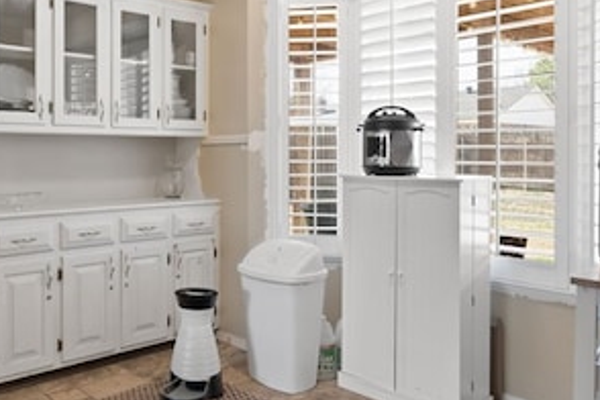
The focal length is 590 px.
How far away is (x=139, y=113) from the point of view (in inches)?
141

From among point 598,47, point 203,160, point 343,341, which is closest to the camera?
point 598,47

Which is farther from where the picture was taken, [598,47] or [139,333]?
[139,333]

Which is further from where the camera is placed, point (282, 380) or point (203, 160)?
point (203, 160)

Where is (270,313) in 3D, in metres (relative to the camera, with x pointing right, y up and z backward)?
(-0.18, -0.59, -3.21)

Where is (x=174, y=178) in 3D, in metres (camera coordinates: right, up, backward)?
(-0.88, 0.15, -4.02)

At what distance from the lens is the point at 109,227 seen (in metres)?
3.31

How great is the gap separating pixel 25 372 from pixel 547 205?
274 centimetres

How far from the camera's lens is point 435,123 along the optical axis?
337 centimetres

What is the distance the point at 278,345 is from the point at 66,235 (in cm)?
129

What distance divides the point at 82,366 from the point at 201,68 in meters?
2.04

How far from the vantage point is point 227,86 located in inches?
152

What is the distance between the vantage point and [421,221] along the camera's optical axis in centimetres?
296

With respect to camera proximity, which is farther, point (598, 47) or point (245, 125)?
point (245, 125)

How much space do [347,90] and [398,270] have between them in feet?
3.87

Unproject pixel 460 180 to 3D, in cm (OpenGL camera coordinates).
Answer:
(69, 10, -285)

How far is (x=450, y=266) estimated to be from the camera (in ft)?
9.52

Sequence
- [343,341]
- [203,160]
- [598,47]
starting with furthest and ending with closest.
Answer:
[203,160], [343,341], [598,47]

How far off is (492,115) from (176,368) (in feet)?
6.68

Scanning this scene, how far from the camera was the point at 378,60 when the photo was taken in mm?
3555

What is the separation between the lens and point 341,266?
3.60m

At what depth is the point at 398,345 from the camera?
3.10 metres

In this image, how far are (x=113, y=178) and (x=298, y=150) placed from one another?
127 centimetres
